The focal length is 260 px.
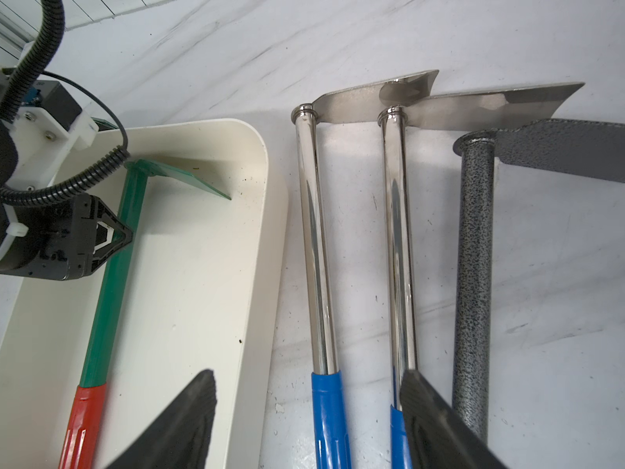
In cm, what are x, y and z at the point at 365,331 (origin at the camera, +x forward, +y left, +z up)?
(23.8, -4.7, -8.2)

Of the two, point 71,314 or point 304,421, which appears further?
point 71,314

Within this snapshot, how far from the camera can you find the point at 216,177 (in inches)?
12.59

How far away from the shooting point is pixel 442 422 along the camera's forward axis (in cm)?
6.9

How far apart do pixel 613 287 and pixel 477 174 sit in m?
0.126

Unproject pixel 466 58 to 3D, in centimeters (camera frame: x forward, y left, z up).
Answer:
(27.3, -15.9, 16.9)

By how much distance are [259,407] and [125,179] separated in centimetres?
28.5

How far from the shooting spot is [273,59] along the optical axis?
0.348m

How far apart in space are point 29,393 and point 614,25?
2.119 ft

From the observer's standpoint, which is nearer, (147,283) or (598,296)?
(598,296)

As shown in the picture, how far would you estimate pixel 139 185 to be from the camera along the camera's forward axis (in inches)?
12.61

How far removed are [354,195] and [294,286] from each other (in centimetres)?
10.6

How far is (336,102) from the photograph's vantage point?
0.865 ft

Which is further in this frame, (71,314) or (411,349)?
(71,314)

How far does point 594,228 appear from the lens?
210mm

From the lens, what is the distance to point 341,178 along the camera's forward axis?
278 millimetres

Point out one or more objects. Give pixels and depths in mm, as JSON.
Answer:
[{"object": "storage box", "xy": [195, 284], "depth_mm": 290}]

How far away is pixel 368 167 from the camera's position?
0.894 ft
